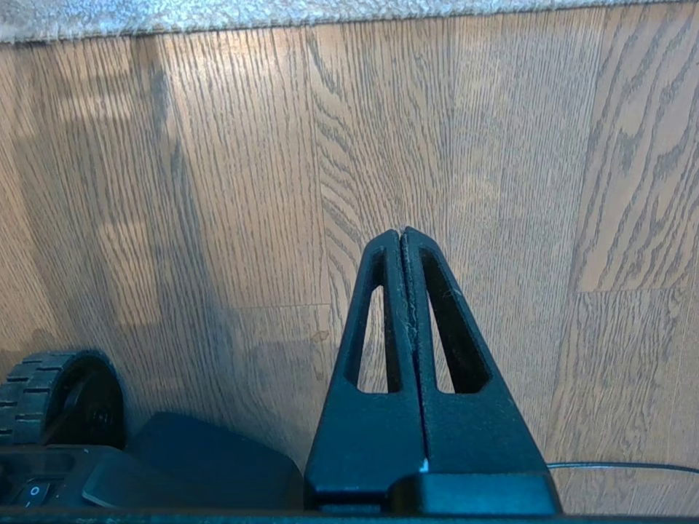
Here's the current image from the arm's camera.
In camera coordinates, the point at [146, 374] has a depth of 21.3in.
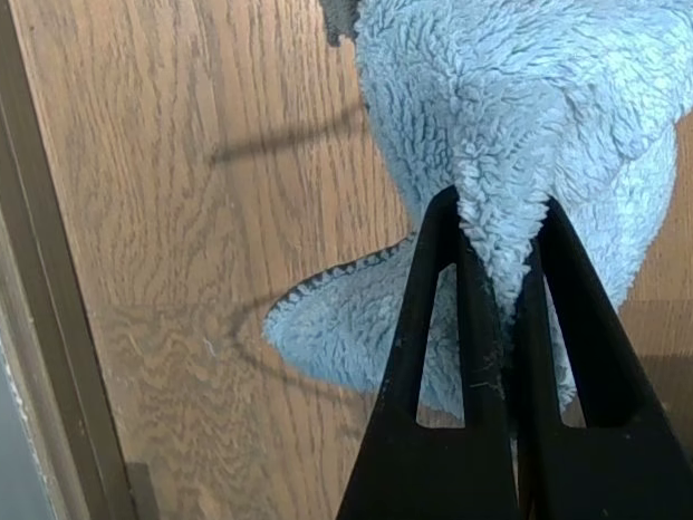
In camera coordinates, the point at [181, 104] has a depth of 18.5in.
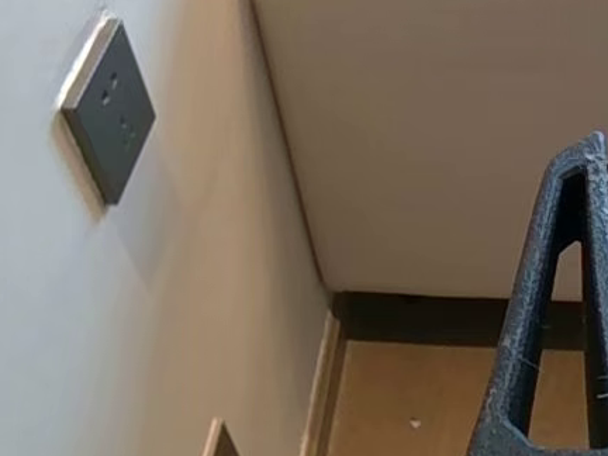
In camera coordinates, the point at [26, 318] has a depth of 20.9in.
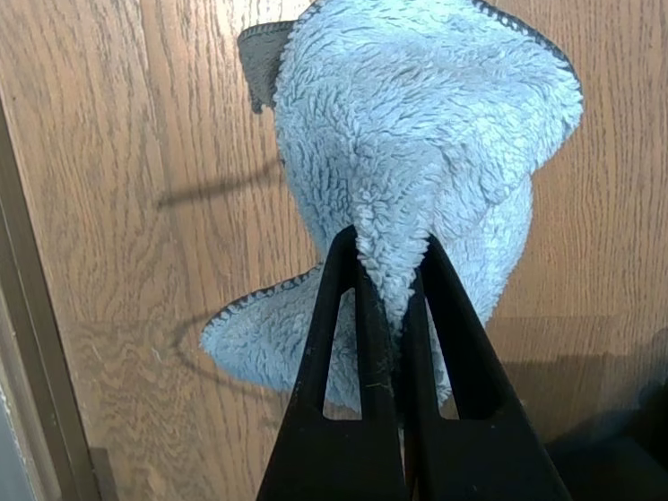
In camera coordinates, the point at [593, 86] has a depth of 17.3in.
